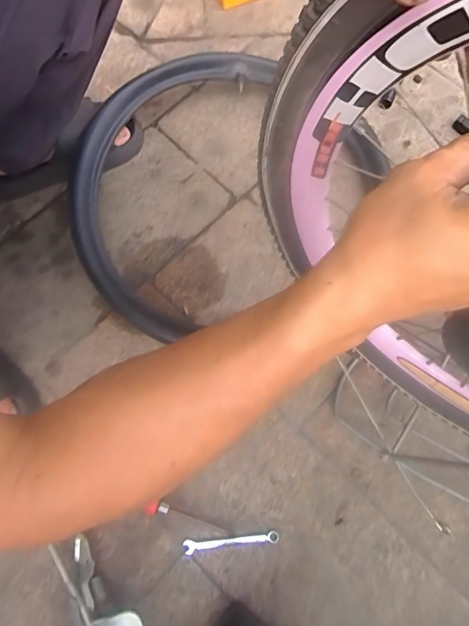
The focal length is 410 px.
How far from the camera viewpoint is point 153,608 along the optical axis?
0.462 metres

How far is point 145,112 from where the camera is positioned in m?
0.673

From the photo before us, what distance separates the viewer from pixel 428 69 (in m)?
0.694

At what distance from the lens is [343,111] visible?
10.11 inches

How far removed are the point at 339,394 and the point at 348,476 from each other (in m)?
0.101

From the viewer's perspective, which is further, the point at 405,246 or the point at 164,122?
the point at 164,122

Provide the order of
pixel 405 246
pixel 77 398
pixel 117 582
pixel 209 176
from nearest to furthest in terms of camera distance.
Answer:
pixel 405 246
pixel 77 398
pixel 117 582
pixel 209 176

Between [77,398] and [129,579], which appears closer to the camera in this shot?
[77,398]

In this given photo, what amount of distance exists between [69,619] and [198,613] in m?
0.140

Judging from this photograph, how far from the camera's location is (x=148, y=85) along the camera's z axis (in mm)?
609

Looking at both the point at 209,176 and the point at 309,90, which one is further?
the point at 209,176

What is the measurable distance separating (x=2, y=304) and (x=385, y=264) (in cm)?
57.2

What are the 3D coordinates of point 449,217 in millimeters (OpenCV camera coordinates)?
(90, -40, 173)

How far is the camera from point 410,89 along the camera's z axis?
681mm

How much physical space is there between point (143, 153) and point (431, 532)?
2.171 ft

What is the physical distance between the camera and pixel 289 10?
0.741m

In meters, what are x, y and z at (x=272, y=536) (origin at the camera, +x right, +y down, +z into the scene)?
(0.045, 0.266, 0.493)

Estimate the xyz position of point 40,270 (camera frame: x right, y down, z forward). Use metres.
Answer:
(-0.286, -0.063, 0.609)

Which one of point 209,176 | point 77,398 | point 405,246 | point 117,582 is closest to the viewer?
point 405,246

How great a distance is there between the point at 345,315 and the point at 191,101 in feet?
1.998

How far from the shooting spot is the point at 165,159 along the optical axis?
656 mm

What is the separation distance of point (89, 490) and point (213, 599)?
35.0 cm

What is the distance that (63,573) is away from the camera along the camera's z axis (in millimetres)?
453
